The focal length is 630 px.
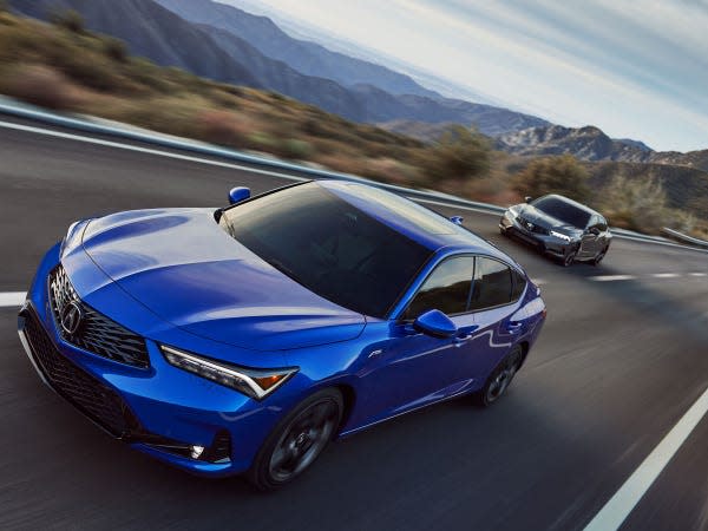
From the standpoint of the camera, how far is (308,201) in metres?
4.83

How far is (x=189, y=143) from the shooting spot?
37.6ft

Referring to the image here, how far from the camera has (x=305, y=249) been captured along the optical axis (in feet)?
14.2

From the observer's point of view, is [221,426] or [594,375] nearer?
[221,426]

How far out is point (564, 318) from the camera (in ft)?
32.9

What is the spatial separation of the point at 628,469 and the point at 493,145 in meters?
17.0

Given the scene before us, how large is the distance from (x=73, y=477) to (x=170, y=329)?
943 mm

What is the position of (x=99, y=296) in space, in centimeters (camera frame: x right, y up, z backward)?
(-130, -16, -327)

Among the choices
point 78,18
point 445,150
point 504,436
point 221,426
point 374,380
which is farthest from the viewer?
point 78,18

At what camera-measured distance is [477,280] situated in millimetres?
4991

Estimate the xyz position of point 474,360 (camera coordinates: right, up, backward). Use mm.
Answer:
(986, -773, -5081)

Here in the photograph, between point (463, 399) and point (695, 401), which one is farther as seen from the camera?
point (695, 401)

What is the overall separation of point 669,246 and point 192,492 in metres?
31.6

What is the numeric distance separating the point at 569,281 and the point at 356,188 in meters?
8.87

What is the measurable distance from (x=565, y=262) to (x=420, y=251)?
416 inches

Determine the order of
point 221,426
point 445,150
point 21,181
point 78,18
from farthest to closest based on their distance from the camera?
point 78,18 → point 445,150 → point 21,181 → point 221,426

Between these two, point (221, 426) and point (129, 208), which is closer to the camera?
point (221, 426)

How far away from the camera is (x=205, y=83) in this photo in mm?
24645

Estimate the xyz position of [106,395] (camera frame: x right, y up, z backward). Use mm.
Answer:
(-1207, -638, -3118)

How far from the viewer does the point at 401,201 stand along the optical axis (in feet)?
17.6

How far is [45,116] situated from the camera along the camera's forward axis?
30.8ft

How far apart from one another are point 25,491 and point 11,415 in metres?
0.60

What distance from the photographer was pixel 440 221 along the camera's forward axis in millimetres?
5363
